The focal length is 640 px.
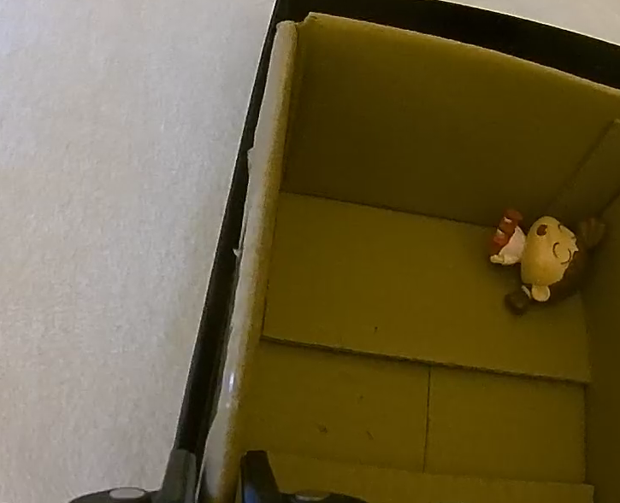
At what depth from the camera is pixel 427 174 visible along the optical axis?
254 mm

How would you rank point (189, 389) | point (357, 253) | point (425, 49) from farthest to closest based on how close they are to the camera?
point (357, 253), point (189, 389), point (425, 49)

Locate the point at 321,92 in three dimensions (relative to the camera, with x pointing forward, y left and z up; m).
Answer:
(0.225, -0.005, 0.057)

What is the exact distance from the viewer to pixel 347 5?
0.327m

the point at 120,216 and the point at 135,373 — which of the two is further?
the point at 120,216

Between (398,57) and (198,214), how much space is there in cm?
11.5

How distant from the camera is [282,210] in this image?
26.9 centimetres

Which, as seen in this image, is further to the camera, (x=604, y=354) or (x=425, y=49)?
(x=604, y=354)

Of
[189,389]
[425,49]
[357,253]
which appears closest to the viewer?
[425,49]

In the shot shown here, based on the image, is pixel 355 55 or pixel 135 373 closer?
pixel 355 55

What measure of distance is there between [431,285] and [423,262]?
1.1 cm

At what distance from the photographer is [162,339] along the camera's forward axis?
24.6 cm

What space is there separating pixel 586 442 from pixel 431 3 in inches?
9.02

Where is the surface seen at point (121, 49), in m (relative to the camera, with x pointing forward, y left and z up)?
(0.321, 0.098, 0.111)

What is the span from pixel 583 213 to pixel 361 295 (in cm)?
10.4

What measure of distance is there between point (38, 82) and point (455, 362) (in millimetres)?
248

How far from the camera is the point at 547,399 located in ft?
0.799

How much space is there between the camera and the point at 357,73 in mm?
216

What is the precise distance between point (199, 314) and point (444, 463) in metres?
0.113

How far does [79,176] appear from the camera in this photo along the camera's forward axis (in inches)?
11.03

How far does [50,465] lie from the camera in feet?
0.710

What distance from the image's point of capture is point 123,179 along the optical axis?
28.1cm

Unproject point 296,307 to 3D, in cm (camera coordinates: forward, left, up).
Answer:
(24.8, 0.5, -2.2)
